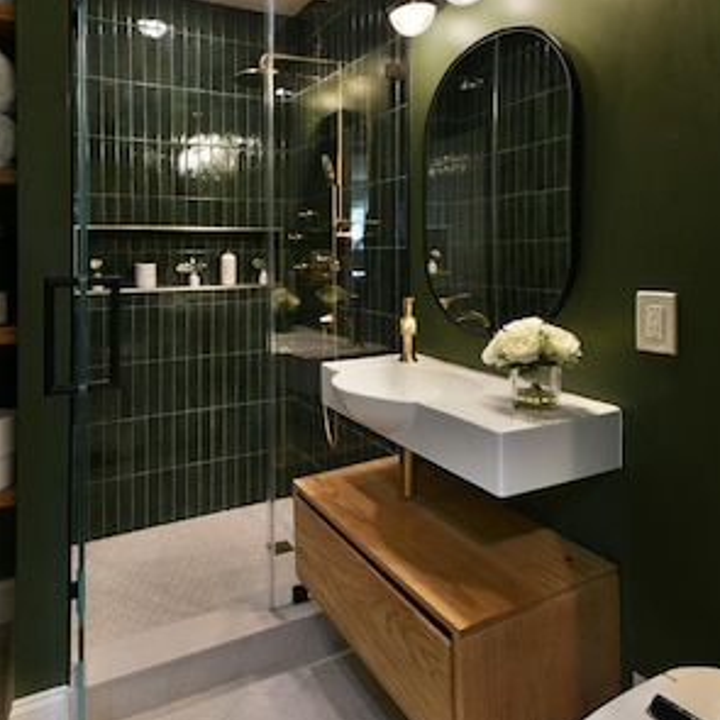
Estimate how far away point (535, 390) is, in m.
1.41
